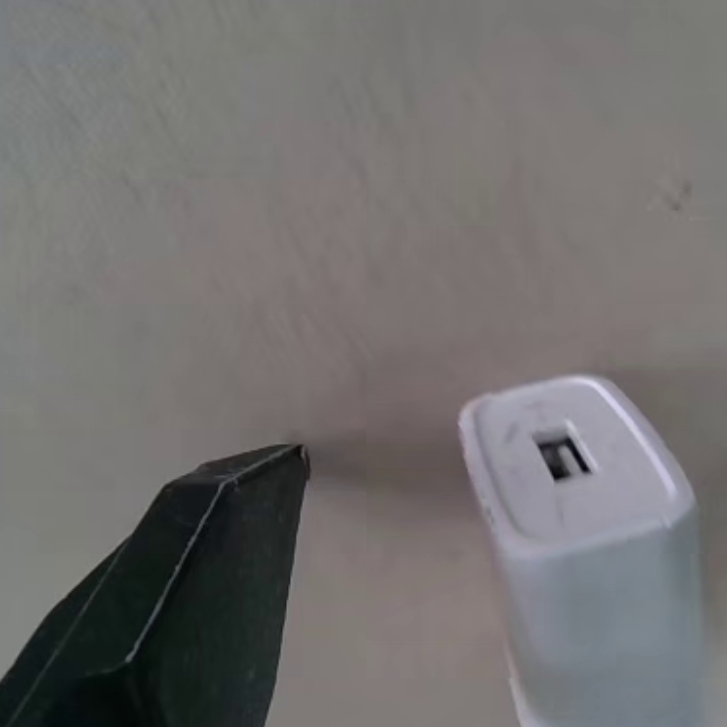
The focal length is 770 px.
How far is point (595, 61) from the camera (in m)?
0.092
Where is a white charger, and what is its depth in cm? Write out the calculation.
Location: (581, 527)
Opposite edges: (503, 615), (700, 575)
Span in the image = √((700 − 503)² + (615 − 575)²) = 201 px
Real span ≈ 2.3 cm
Depth = focal length × real span / span in the image = 770 × 2.3 / 201 = 8.8 cm
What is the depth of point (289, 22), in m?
0.085
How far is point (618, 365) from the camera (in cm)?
11.0
